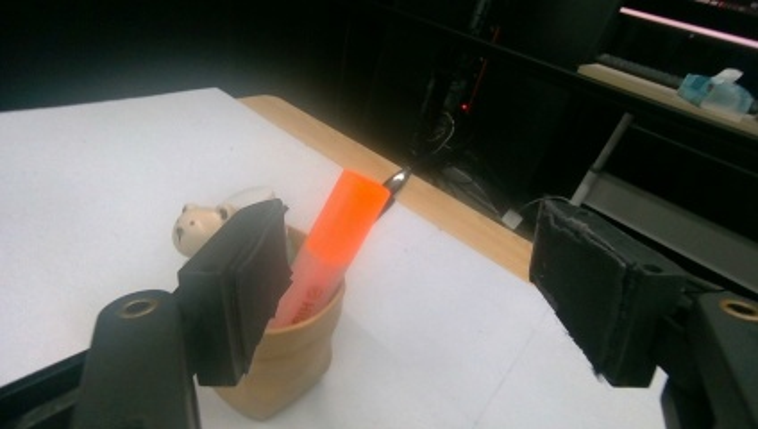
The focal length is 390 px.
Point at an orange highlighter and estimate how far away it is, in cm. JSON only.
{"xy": [354, 206], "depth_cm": 16.9}
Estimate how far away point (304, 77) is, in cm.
139.1
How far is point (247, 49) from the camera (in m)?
1.190
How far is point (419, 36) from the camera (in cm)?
143.0
